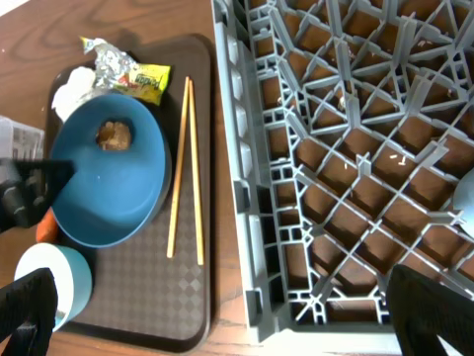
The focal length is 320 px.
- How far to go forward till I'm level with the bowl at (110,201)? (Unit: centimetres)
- 33.3 centimetres
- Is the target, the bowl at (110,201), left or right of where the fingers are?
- left
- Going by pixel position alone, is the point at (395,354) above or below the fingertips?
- below
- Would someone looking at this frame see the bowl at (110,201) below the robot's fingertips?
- no
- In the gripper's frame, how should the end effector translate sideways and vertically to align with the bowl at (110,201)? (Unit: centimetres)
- left 16.7 centimetres, then down 15.4 centimetres
